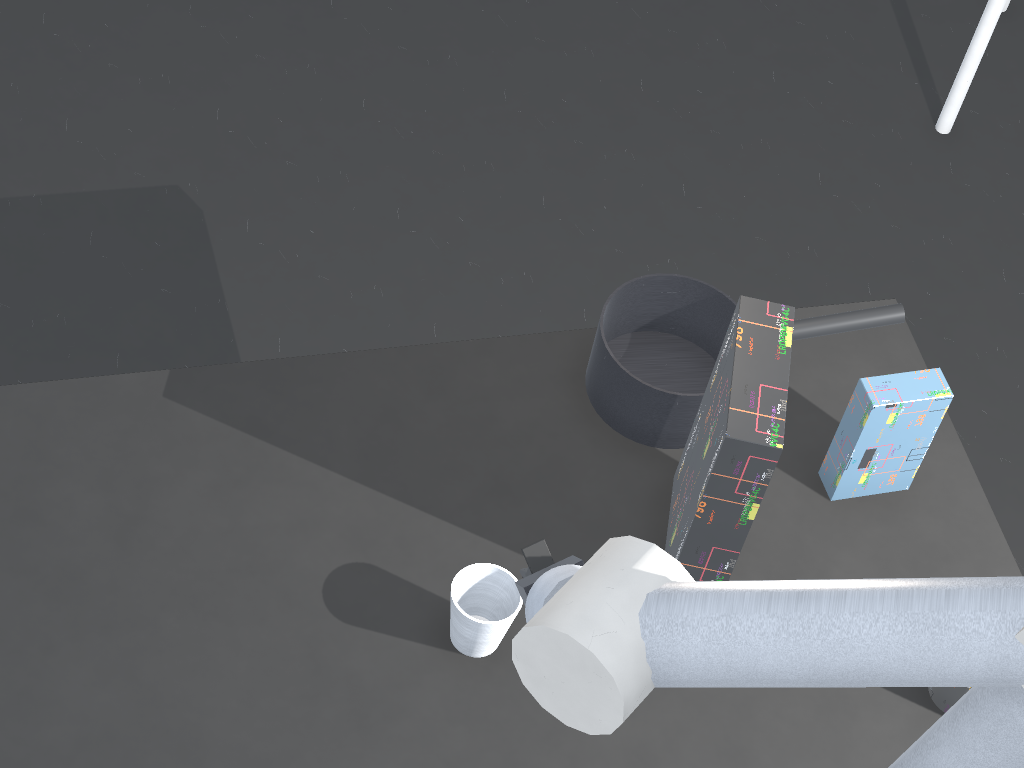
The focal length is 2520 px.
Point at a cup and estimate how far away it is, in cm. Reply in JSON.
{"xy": [482, 608], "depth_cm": 251.3}
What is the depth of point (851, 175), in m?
4.399
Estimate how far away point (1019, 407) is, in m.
4.122
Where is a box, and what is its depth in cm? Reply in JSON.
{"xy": [885, 433], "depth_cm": 262.0}
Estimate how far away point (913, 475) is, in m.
2.704
